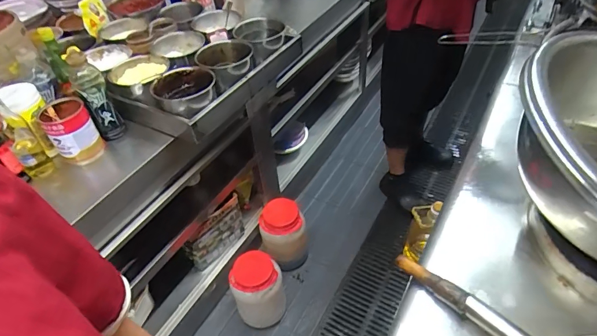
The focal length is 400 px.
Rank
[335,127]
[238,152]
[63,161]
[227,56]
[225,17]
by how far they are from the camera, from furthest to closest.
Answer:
[335,127] > [238,152] > [225,17] > [227,56] > [63,161]

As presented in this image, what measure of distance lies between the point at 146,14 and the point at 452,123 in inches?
69.88

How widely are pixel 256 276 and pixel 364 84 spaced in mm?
1347

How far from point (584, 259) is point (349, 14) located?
1.467 meters

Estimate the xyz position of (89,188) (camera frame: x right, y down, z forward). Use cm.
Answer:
(-53.9, 5.3, 102.4)

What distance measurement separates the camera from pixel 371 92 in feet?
7.100

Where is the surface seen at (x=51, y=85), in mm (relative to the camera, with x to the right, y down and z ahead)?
(-630, -211, 1016)

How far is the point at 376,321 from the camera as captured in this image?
148.6 cm

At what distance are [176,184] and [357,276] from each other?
937 mm

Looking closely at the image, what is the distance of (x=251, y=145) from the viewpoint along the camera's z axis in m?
1.409

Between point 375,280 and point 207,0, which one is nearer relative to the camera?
point 207,0

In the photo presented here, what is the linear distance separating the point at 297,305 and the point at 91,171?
3.005 ft

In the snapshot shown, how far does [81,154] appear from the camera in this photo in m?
0.968

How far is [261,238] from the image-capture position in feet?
5.039

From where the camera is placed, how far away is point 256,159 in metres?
1.532

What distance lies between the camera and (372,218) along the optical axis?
1.910 metres

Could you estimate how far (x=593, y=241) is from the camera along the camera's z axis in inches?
23.79

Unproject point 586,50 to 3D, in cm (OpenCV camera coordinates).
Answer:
(50.0, -20.4, 69.1)

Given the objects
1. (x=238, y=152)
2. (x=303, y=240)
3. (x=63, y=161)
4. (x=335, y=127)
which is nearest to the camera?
(x=63, y=161)

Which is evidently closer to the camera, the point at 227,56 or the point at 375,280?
the point at 227,56

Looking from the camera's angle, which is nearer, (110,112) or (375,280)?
(110,112)

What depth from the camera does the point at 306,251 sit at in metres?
1.652

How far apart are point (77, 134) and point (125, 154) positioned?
0.140 meters
